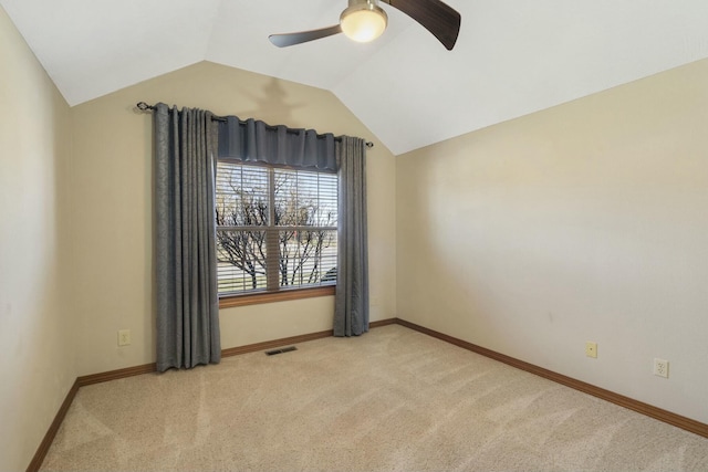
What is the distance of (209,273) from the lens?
2877 millimetres

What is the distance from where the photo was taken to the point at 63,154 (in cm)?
234

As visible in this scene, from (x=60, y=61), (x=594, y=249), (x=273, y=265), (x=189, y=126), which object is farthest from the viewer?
(x=273, y=265)

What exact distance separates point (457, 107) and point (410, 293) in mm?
2085

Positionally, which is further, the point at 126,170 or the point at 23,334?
the point at 126,170

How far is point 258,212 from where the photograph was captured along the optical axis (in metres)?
3.32

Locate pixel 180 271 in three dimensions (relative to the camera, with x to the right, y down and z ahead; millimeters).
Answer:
(-1416, 290, 2744)

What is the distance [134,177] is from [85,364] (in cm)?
148

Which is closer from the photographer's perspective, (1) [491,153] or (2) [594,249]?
(2) [594,249]

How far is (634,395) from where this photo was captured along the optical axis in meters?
2.18

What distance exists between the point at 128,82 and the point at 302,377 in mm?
2679

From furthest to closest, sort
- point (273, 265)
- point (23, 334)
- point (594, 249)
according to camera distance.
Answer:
1. point (273, 265)
2. point (594, 249)
3. point (23, 334)

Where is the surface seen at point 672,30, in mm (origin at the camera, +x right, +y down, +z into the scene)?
(1745, -1129, 1841)

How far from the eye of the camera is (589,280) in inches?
94.3

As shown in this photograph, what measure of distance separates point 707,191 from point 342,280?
2.83 metres

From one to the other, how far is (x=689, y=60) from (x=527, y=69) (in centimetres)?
86

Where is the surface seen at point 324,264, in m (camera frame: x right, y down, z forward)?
(-0.33, 0.32, 3.76)

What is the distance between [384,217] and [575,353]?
2.31 m

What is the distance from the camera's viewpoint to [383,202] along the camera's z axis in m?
4.07

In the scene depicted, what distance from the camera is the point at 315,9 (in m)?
2.28

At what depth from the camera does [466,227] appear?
10.8 feet

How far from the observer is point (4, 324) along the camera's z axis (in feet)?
4.57

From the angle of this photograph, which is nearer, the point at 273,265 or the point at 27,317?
the point at 27,317
